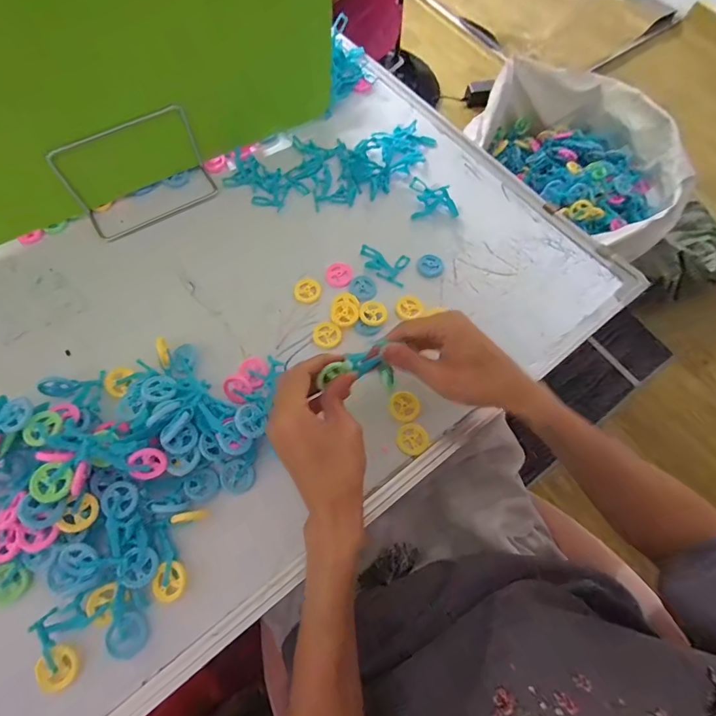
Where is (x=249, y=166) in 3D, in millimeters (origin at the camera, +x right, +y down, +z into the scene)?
(-139, -243, 493)

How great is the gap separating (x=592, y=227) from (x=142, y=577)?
718mm

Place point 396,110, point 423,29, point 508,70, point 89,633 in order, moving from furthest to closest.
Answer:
point 423,29 → point 508,70 → point 396,110 → point 89,633

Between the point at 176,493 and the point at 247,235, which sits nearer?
the point at 176,493

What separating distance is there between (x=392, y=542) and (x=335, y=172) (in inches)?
18.19

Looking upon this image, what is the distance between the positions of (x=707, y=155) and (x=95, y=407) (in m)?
1.888

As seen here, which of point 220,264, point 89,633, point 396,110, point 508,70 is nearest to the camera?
point 89,633

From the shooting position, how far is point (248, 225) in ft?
1.529

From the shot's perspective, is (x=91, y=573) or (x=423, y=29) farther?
(x=423, y=29)

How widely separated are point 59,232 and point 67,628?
40.7 centimetres

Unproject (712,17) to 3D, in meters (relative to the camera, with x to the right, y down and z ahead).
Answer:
(1.192, -1.155, 1.422)

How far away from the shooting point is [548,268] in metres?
0.481

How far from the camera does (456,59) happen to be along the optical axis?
1358mm

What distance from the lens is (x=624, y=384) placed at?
3.257 ft

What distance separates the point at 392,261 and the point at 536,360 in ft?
0.626

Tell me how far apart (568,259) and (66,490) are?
1.823 feet

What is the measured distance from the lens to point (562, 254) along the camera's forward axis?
1.600 feet

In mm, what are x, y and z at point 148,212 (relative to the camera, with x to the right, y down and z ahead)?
(-253, -176, 460)

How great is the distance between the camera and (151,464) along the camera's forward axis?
12.26 inches

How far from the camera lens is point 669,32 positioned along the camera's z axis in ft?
4.747

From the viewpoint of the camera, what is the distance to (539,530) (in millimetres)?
485

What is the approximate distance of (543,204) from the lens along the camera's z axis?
51.0 cm
